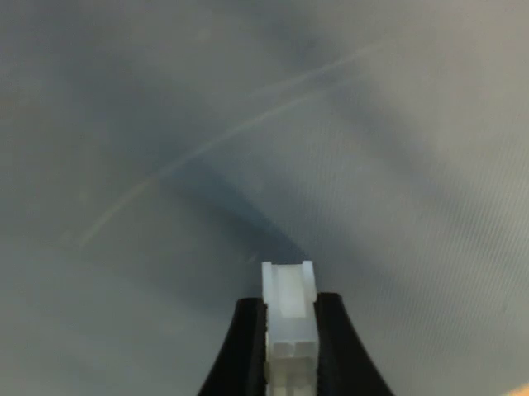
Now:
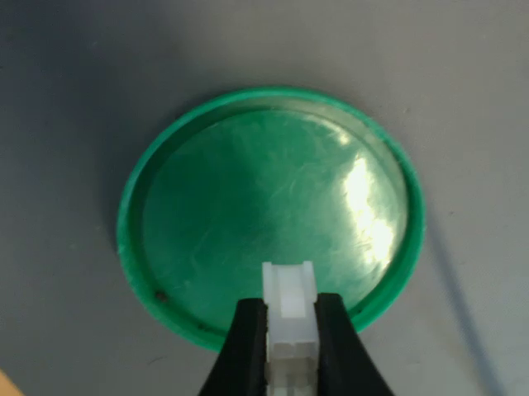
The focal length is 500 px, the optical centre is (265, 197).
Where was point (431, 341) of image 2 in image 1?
out of view
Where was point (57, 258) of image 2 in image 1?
out of view
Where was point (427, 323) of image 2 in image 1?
out of view
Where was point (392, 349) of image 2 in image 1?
out of view
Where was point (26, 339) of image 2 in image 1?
out of view
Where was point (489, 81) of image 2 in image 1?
out of view
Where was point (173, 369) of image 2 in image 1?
out of view
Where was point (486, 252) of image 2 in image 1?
out of view
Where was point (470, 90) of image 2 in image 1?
out of view
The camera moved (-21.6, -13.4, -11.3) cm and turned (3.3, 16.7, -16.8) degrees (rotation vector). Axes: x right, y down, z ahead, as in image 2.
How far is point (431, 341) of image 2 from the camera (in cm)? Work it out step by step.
Same point in image 1: out of view, so can't triangulate
Depth by eye ~ 17.2 cm
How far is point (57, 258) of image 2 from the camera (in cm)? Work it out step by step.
Same point in image 1: out of view, so can't triangulate
Depth by eye ~ 15.0 cm
